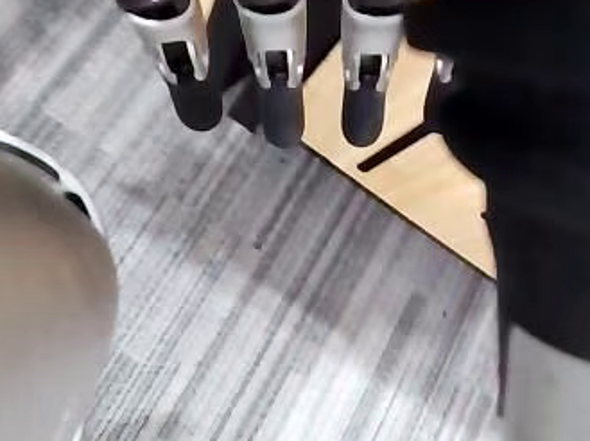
### Give an estimate of the distance between pixel 359,354 and pixel 511,393. Use cm. Just the number.
59.7

### how far away is pixel 359,354 from the camera in this shot
Use cm. Just the number.
65.5

### Pick the nearer of pixel 442,49 and pixel 138,346.
pixel 442,49

### How far from the camera would you say pixel 160,47 is? Use cm. Just the number.
13.9

### Could you tell me how far apart pixel 513,106 and pixel 138,346 really are? Use cm. Just the number.
56.7

### 3.5 cm: is pixel 513,106 farther than that from the camera?
Yes.

### Work out how far pixel 522,343 is from the camera's viewpoint. Use cm. Just the number.
7.1

### Find the distance between pixel 511,393 and the camera. Use cm. Just the number.
7.7

